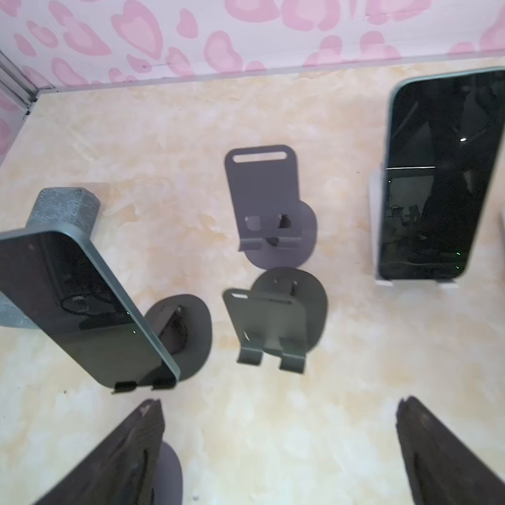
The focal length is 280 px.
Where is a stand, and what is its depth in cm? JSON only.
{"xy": [278, 312], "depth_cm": 19.6}
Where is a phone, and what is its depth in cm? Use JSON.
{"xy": [450, 111], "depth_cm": 17.5}
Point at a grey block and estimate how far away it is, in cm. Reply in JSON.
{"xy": [71, 205], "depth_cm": 34.2}
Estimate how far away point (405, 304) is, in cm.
26.2
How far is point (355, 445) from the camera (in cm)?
23.0
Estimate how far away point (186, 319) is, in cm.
29.5
